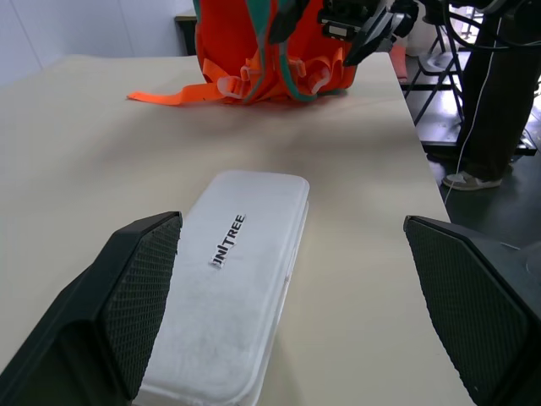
The surface at (256,183) — depth? approximately 9.8 in
Work out which of the surface at (403,151) and the surface at (271,315) is closer to the camera. the surface at (271,315)
Can you tell me which is farther away, the surface at (257,332) or the surface at (385,162)? the surface at (385,162)
Can you tell me which is farther away, the surface at (144,350) or the surface at (193,388)? the surface at (193,388)
distance the surface at (193,388) and the surface at (256,183) approximately 5.8 in
